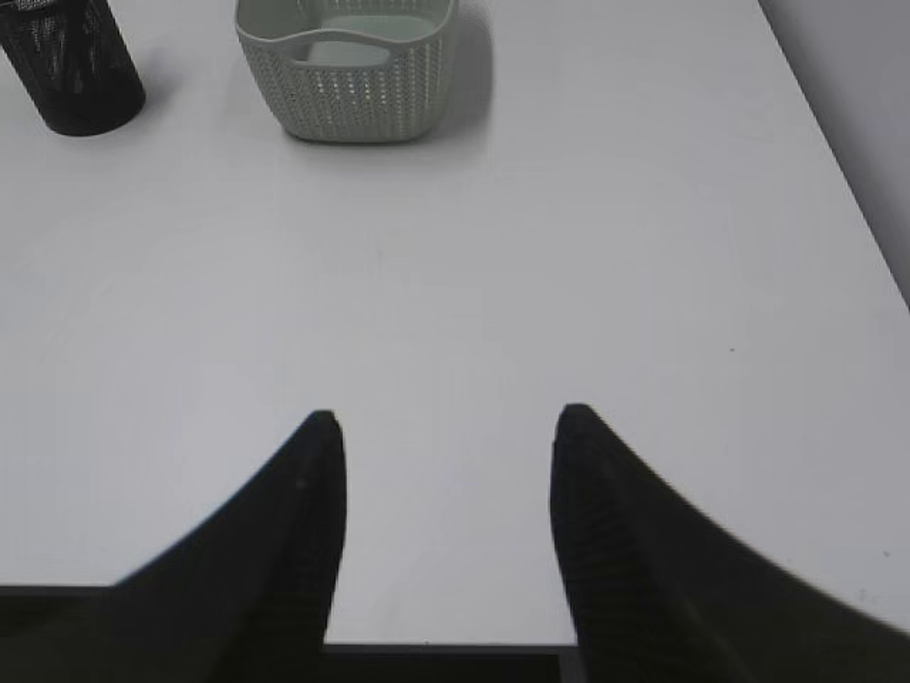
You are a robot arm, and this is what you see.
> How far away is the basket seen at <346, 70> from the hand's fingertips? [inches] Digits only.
15.3
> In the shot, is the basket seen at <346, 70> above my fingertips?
yes
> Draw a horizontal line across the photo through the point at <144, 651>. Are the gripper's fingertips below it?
no
